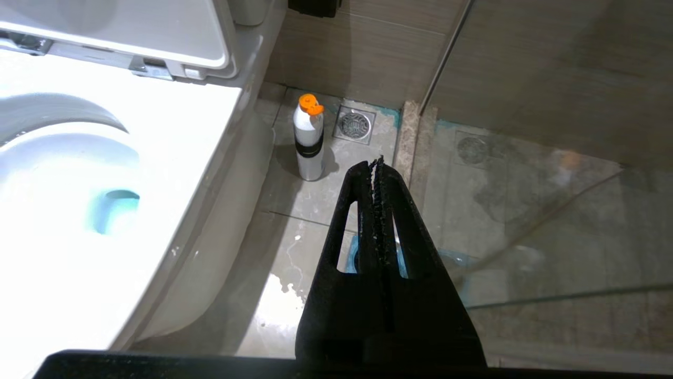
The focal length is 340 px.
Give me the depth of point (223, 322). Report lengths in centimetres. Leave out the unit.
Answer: 70.2
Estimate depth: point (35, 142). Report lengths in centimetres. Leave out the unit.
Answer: 48.7
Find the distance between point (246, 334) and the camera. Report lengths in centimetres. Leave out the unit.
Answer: 69.7
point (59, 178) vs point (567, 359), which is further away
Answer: point (567, 359)
